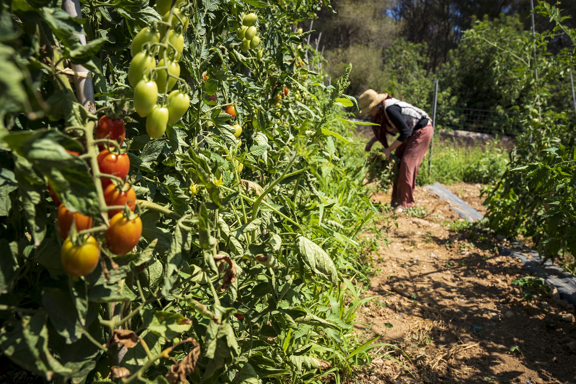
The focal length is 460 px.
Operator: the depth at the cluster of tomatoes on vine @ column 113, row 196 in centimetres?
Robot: Around 64 cm
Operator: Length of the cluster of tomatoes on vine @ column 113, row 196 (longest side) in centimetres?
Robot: Around 22 cm
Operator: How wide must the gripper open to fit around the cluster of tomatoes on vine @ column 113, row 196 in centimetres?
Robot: Around 14 cm
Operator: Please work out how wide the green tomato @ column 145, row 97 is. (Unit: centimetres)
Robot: Around 3 cm
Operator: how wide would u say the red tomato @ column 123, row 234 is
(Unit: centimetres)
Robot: Around 5 cm
